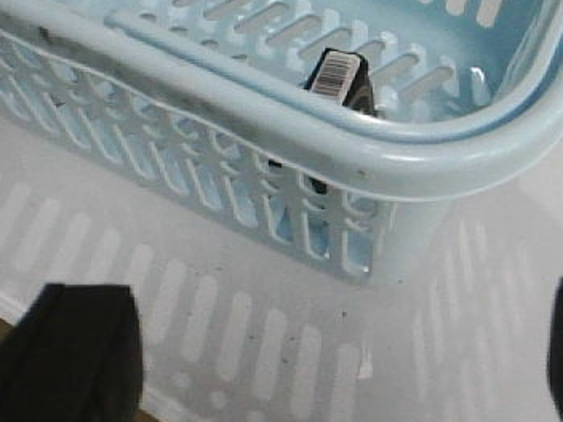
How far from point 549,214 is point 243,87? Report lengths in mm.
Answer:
241 millimeters.
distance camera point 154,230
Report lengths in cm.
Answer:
42 centimeters.
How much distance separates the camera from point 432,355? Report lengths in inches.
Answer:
15 inches.
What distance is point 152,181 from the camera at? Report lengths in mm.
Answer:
405 millimeters.
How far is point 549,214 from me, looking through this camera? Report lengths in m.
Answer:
0.41 meters.
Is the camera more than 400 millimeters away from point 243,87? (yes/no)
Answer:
No.
